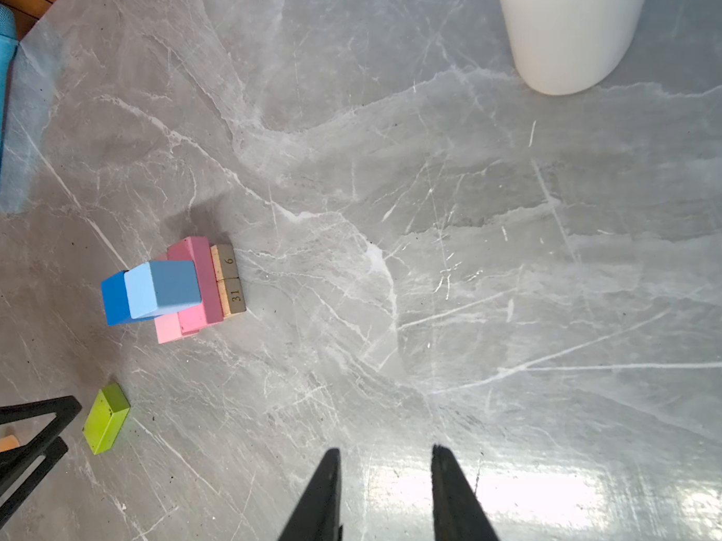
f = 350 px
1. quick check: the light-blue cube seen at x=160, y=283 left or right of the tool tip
Left
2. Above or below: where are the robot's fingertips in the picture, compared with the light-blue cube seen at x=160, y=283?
Below
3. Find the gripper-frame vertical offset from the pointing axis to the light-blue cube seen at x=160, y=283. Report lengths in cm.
2.1 centimetres down
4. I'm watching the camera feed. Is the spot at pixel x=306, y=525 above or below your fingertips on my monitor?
Below
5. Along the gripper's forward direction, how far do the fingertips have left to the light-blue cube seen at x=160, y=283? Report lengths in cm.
Approximately 13.3 centimetres
